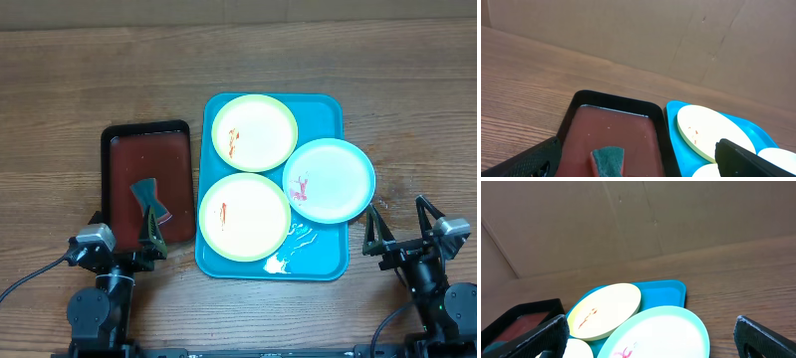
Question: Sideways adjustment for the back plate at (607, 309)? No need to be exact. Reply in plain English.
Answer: I need to move sideways to line up with the back plate at (607, 309), and the move is 0.11 m to the left.

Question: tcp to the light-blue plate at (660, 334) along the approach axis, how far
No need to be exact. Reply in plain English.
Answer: The axial distance from the jaws to the light-blue plate at (660, 334) is 0.15 m.

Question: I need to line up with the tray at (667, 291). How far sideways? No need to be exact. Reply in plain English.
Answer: With respect to the gripper tips, the lateral displacement of the tray at (667, 291) is 0.04 m to the right.

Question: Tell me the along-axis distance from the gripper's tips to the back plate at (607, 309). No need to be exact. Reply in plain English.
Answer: Along the tool axis, the back plate at (607, 309) sits beyond the tool tip by 0.26 m.

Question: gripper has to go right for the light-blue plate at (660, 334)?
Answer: Yes

